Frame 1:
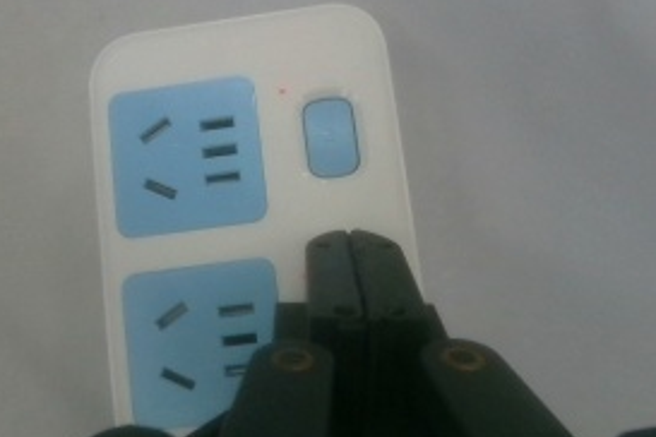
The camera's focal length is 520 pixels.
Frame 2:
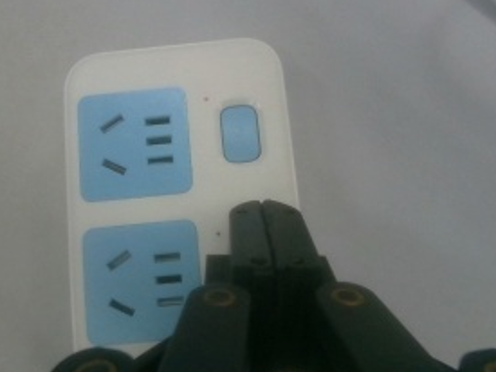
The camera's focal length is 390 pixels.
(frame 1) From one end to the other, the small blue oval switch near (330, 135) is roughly 1.8 centimetres.
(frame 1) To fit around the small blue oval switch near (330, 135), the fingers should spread 1.1 centimetres.
